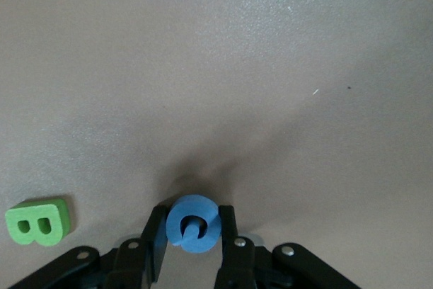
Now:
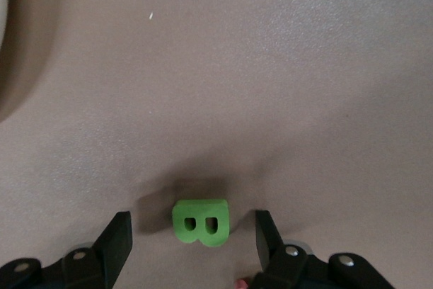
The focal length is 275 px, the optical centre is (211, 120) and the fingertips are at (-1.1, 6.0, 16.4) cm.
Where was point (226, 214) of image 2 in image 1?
[56, 213]
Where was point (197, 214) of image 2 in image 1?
[29, 216]
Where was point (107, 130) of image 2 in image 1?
out of view
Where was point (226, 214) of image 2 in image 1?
[57, 213]
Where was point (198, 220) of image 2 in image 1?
[31, 222]
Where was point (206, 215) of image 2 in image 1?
[37, 216]
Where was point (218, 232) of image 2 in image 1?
[53, 232]
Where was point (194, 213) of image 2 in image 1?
[26, 215]
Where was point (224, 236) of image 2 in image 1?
[60, 235]
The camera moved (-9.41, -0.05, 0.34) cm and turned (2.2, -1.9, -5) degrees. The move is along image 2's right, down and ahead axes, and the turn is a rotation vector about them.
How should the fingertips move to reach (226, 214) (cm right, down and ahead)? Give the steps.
Same point in image 1: (56, 213)
Lens distortion: small
Corrected for the turn = (56, 213) rotated by (-2.2, 1.9, 5) degrees = (58, 210)
Shift in x = 58 - 226 = -168 px
Pixels from centre = 58 - 211 = -153 px
Depth = (focal length · move right - pixels from centre · move ahead) / shift = (275 · (-9.41) - (-153) · 0.34) / (-168) = (-2587.75 - (-52.02)) / (-168) = -2535.73 / (-168) = 15.1 cm
Right of the camera = (x - centre x) · depth / focal length = (226 - 211) · 15.1 / 275 = 0.8 cm
Down from the camera = (y - centre y) · depth / focal length = (214 - 120) · 15.1 / 275 = 5.2 cm
Offset = (right, down, depth) - fingertips = (0.8, 5.2, 15.1) - (-1.1, 6.0, 16.4) = (1.9, -0.8, -1.3) cm
Between the fingers? yes
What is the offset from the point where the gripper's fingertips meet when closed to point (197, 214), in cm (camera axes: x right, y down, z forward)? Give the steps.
Same point in image 1: (29, 216)
Lens distortion: small
Corrected for the turn = (29, 216) rotated by (-2.2, 1.9, 5) degrees = (32, 210)
Shift in x = 32 - 197 = -165 px
Pixels from centre = 32 - 211 = -179 px
Depth = (focal length · move right - pixels from centre · move ahead) / shift = (275 · (-9.41) - (-179) · 0.34) / (-165) = (-2587.75 - (-60.86)) / (-165) = -2526.89 / (-165) = 15.3 cm
Right of the camera = (x - centre x) · depth / focal length = (197 - 211) · 15.3 / 275 = -0.8 cm
Down from the camera = (y - centre y) · depth / focal length = (214 - 120) · 15.3 / 275 = 5.2 cm
Offset = (right, down, depth) - fingertips = (-0.8, 5.2, 15.3) - (-1.1, 6.0, 16.4) = (0.3, -0.8, -1.1) cm
Between the fingers? yes
